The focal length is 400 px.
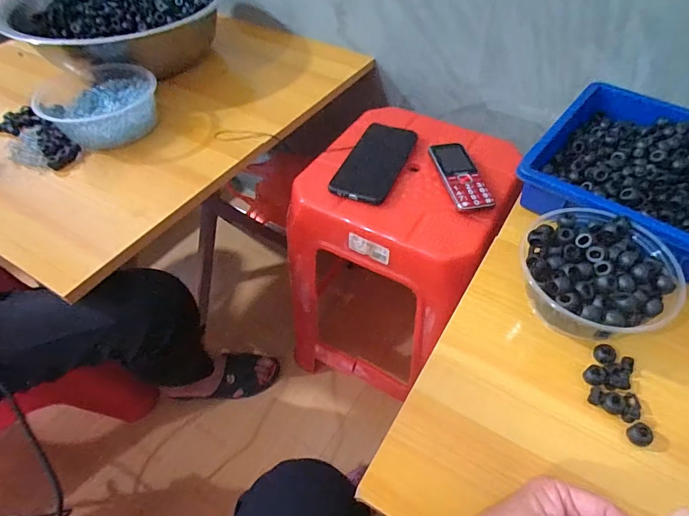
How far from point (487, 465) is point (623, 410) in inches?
4.80

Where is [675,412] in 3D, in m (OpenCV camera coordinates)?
(0.275, 0.128, 0.301)

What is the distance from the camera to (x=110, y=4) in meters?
0.781

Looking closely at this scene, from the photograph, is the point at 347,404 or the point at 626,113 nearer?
the point at 626,113

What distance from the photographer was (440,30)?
636 millimetres

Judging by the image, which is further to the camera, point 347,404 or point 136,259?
point 347,404

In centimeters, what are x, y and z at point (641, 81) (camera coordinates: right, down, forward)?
(39.8, -23.5, 50.9)

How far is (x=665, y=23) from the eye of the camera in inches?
18.23

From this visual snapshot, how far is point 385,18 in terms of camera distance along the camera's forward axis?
67.3cm

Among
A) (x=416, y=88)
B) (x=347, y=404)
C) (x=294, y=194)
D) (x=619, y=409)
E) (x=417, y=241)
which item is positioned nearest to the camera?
(x=619, y=409)

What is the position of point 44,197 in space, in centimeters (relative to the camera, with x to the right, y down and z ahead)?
(-37.4, -7.4, 55.1)

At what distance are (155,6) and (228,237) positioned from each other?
20.08 inches

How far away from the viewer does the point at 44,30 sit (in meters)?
0.703

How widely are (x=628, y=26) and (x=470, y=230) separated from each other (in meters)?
0.325

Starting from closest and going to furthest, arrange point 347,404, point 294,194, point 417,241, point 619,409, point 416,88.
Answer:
point 619,409 < point 417,241 < point 294,194 < point 416,88 < point 347,404

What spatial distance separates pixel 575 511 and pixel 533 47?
0.587 metres

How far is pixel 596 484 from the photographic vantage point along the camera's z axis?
275 millimetres

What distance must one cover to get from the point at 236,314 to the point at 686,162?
0.923 m

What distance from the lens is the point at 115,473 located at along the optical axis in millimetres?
825

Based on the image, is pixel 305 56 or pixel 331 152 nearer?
pixel 331 152

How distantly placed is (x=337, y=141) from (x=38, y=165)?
15.65 inches

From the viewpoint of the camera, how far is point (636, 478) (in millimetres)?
275

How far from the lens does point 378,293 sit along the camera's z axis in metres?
1.055
